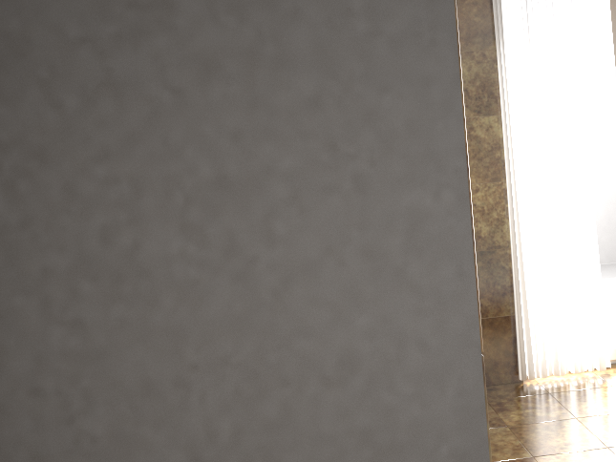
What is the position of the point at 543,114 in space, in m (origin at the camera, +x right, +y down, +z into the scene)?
(1.28, -0.62, 4.40)

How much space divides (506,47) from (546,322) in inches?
58.3

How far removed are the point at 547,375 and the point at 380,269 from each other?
428 centimetres

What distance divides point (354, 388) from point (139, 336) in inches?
5.3

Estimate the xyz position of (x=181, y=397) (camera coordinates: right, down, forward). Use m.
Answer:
(-0.08, 0.10, 0.53)

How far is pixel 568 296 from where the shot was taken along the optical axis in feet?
14.9

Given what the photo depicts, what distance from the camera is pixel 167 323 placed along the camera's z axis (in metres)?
0.52

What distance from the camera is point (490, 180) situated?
4.45 m

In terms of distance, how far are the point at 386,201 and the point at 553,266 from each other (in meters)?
4.18

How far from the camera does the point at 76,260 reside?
0.51m

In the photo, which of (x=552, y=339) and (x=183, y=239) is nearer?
(x=183, y=239)

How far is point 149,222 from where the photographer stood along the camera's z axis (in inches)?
20.2

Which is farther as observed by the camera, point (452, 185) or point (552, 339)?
point (552, 339)

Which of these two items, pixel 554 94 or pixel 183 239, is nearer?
pixel 183 239

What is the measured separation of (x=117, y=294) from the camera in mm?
518

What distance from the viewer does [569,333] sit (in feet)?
15.0

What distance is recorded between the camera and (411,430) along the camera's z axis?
1.79 ft

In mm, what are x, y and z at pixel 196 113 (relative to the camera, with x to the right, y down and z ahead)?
(-69, -72, 505)

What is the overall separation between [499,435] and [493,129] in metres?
1.51

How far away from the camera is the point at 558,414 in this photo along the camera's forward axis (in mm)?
4165

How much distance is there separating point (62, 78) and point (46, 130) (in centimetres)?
3
